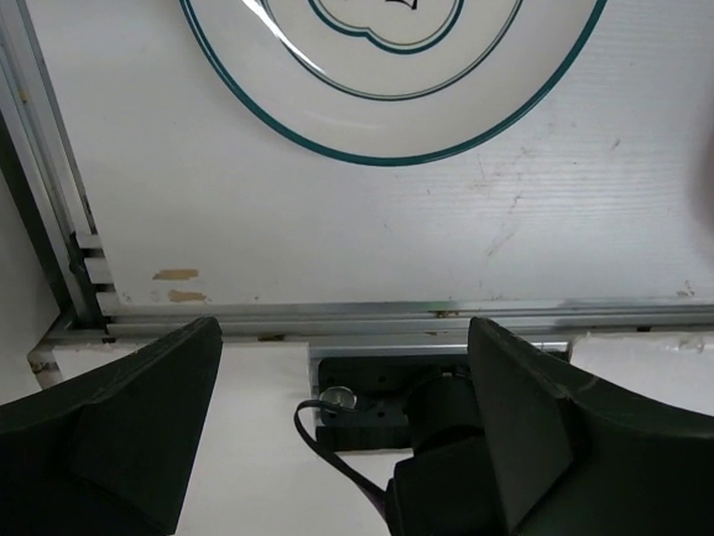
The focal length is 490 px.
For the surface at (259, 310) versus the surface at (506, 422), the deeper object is the surface at (259, 310).
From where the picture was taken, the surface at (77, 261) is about 37.3 cm away.
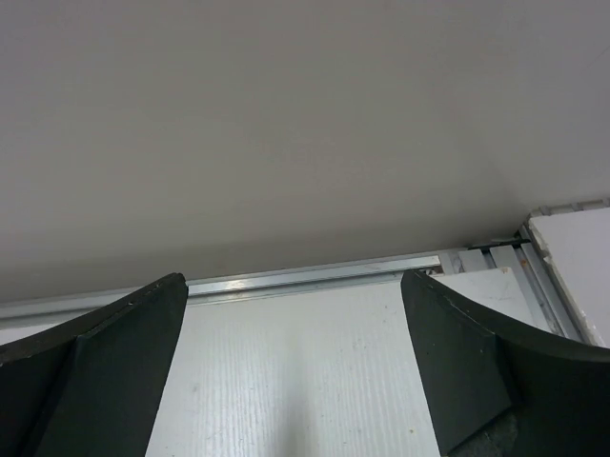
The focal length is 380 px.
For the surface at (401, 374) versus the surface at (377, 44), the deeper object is the surface at (401, 374).
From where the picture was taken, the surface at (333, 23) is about 19.2 cm away.
